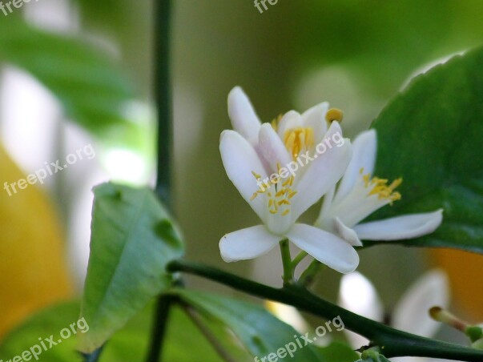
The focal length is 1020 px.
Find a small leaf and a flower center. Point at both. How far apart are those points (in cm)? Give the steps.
Small leaf: pixel (125, 259), depth ~ 20.6 cm
Flower center: pixel (276, 192), depth ~ 20.6 cm
Gap in the image plane ~ 3.3 cm
Depth gap = 20.6 - 20.6 = 0.0 cm
Distance = sqrt(gap in the image plane**2 + depth gap**2) = sqrt(3.3**2 + 0.0**2) = 3.3 cm
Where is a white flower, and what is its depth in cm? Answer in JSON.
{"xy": [284, 187], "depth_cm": 20.6}
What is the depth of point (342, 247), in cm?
20.0
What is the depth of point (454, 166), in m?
0.237
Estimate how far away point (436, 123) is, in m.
0.236
